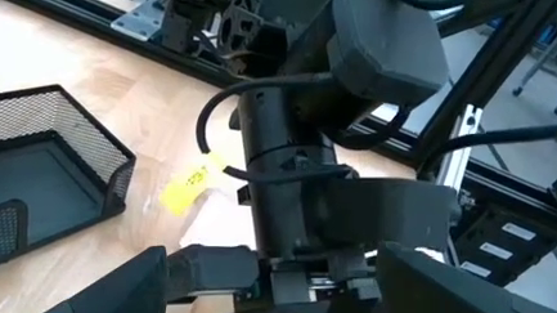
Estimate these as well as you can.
What is the distance between the camera and the organizer at (36,152)? Answer in mm.

~339 millimeters

How far do the fingertips need to slide left or right to match up with the organizer at (36,152)? Answer in mm.

171 millimeters to the left

